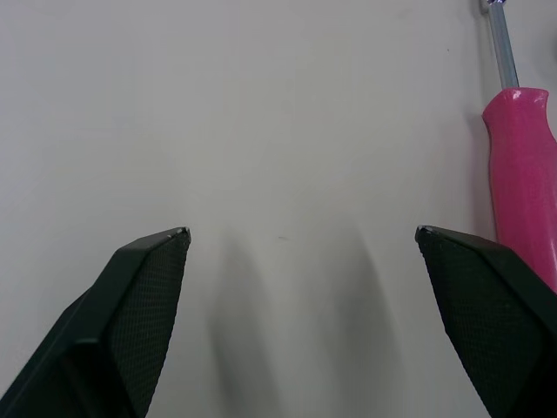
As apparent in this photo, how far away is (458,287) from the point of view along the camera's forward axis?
79 mm

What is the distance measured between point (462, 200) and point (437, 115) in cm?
4.0

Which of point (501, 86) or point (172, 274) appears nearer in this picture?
point (172, 274)

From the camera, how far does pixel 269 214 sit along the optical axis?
0.13 meters

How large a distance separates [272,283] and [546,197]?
0.322 ft

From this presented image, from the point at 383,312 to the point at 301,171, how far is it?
2.41 inches

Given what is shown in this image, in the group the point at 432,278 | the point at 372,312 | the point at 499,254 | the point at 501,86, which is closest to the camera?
the point at 499,254

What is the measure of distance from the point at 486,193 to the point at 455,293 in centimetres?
7.0

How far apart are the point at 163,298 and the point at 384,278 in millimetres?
77

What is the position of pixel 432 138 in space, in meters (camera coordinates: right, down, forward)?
(0.065, -0.031, 0.141)

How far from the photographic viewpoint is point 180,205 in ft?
0.45

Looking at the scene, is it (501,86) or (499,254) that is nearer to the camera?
(499,254)

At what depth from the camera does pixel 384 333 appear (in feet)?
0.37

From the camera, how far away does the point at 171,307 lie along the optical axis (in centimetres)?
8.8

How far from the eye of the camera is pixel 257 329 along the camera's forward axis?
11.8 cm

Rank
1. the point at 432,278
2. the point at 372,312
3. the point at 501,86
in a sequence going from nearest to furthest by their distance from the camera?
the point at 432,278, the point at 372,312, the point at 501,86

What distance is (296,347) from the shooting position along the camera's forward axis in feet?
0.38

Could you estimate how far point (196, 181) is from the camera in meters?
0.14

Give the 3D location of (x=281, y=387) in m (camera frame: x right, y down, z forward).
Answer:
(0.002, 0.057, 0.111)

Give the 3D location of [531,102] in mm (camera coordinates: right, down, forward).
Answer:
(97, -43, 127)

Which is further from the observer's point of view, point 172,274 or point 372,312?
point 372,312

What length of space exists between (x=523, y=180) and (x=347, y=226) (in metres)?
0.06

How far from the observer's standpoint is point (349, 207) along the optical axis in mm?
131
